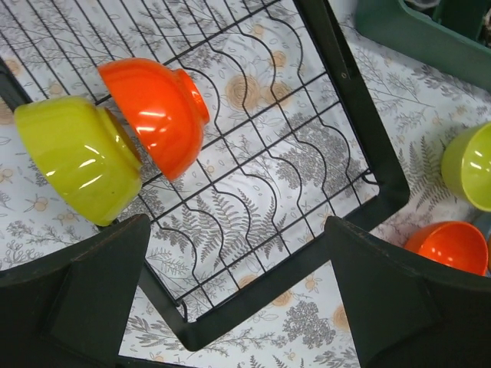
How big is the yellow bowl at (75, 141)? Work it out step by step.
Physical size ≈ 9.5 cm
Opposite edges: (45, 101), (124, 206)
Apparent size = √((124 − 45)² + (206 − 101)²) = 131 px
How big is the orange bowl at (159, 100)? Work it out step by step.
Physical size ≈ 9.2 cm
Opposite edges: (132, 58), (196, 157)
Apparent size = √((196 − 132)² + (157 − 58)²) = 118 px
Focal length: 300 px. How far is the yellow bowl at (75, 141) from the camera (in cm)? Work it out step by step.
Depth = focal length × physical size / apparent size = 300 × 9.5 / 131 = 21.8 cm
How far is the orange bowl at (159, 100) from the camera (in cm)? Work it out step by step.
Depth = focal length × physical size / apparent size = 300 × 9.2 / 118 = 23.4 cm
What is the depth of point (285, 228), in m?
0.366
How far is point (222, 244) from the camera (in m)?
0.335
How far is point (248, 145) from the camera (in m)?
0.348
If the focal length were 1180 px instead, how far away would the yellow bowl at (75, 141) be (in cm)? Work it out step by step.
Depth = focal length × physical size / apparent size = 1180 × 9.5 / 131 = 85.6 cm
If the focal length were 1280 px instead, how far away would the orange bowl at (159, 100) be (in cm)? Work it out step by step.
Depth = focal length × physical size / apparent size = 1280 × 9.2 / 118 = 99.8 cm
